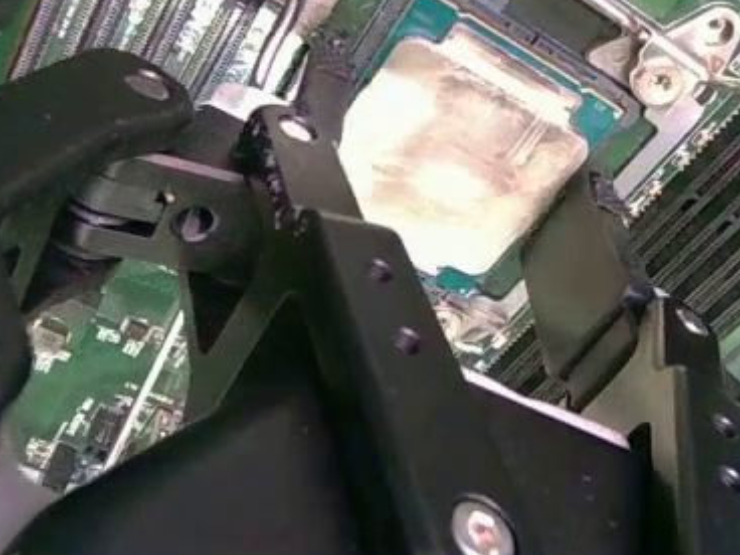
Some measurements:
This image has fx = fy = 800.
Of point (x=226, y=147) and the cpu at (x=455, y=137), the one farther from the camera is the cpu at (x=455, y=137).
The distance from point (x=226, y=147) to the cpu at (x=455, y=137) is 5.1 cm.
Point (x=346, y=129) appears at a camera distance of 14.5 cm.
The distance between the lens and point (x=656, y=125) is 14.9 cm.
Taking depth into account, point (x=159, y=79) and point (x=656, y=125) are 9.4 cm apart.
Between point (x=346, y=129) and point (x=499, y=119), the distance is 2.8 cm.
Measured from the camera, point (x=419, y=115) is 14.3 cm away.
